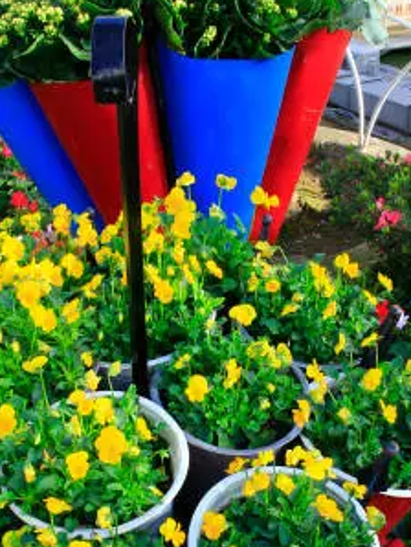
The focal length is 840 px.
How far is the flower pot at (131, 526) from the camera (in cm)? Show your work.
Edges: (161, 406), (67, 536)
Real size ~ 31.0 cm
Apparent size = sqrt((161 - 67)**2 + (536 - 406)**2) = 160 px
Distance from the camera = focal length * real size / apparent size = 840 * 31.0 / 160 = 162.8 cm
